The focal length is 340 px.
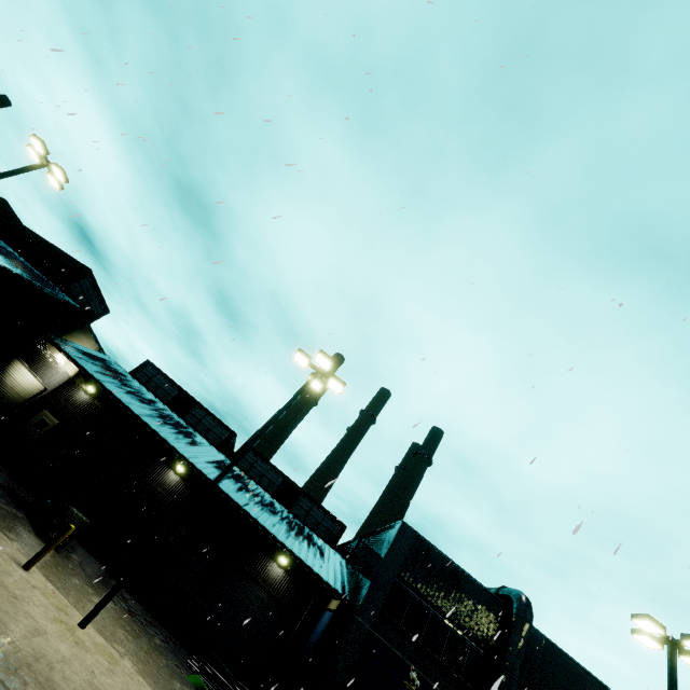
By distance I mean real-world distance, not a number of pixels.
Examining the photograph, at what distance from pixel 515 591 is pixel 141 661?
58.6ft

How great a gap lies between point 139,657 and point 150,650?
1540mm

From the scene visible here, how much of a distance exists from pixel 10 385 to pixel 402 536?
2624 cm

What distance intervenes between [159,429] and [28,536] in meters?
9.05

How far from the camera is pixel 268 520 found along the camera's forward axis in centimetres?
2011

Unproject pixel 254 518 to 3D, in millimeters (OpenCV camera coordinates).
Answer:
(-4893, 9404, 18750)

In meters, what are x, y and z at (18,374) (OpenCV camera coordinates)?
(-21.15, 1.92, 22.38)

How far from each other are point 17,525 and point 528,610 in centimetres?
2239

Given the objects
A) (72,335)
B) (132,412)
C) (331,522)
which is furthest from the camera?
(331,522)

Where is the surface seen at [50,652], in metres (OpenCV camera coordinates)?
(-5.52, 5.76, 6.46)

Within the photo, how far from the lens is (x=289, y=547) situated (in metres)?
18.5

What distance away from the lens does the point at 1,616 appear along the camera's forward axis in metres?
6.23

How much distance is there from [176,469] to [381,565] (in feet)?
51.0

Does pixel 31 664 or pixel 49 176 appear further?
pixel 49 176

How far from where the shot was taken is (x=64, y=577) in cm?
1092

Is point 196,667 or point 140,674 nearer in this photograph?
point 140,674

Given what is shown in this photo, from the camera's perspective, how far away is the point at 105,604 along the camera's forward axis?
28.3 feet

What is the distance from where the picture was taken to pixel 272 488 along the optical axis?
28297 mm

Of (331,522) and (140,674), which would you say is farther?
(331,522)

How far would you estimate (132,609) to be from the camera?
13.8m

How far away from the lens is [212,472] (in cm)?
2050

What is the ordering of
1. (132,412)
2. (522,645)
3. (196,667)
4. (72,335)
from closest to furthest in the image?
(196,667)
(522,645)
(132,412)
(72,335)

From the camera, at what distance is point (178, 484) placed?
2395cm
